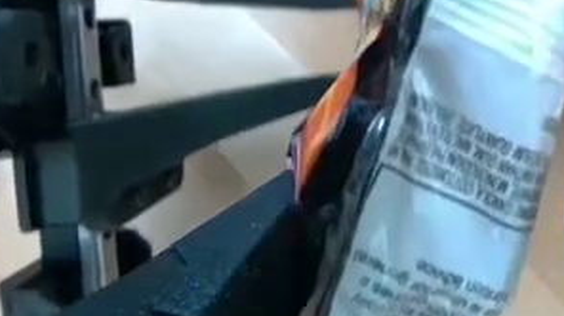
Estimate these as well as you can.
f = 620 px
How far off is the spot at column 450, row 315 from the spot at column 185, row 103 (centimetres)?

10.7

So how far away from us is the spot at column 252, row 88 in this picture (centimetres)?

17.4

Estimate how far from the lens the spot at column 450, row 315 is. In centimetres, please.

8.4

